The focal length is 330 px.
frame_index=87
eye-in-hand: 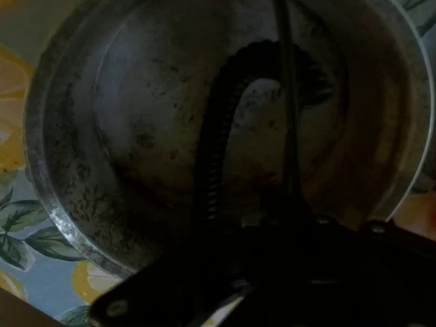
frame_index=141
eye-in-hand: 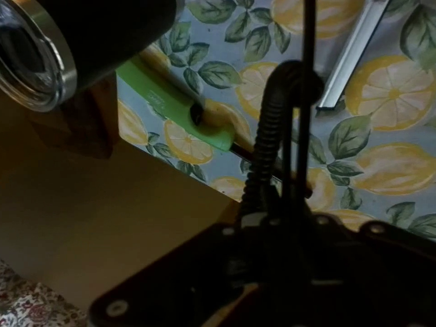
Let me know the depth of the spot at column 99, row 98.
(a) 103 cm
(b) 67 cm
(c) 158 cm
(a) 103 cm
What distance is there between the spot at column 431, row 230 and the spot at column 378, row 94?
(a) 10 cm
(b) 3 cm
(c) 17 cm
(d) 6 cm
(c) 17 cm
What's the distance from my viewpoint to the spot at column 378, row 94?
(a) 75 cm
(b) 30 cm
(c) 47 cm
(b) 30 cm
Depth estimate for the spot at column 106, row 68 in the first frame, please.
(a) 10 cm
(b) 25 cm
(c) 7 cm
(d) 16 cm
(d) 16 cm
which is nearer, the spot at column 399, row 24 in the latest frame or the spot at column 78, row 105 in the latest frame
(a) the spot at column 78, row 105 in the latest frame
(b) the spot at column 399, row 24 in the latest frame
(b) the spot at column 399, row 24 in the latest frame
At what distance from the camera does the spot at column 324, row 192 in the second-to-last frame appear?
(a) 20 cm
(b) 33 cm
(a) 20 cm
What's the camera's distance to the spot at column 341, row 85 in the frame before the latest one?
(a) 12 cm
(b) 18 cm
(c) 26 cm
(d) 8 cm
(b) 18 cm
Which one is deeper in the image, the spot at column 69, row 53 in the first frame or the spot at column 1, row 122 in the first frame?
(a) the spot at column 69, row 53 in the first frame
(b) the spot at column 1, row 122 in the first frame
(b) the spot at column 1, row 122 in the first frame
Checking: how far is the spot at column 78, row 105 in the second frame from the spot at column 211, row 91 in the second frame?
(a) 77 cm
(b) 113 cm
(a) 77 cm
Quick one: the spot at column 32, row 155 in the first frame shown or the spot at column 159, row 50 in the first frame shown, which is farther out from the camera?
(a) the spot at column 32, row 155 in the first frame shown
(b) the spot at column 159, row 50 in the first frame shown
(b) the spot at column 159, row 50 in the first frame shown
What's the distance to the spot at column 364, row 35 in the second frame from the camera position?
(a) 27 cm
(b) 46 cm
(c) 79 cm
(a) 27 cm
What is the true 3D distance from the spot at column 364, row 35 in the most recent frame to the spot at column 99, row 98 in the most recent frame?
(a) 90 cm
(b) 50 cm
(a) 90 cm
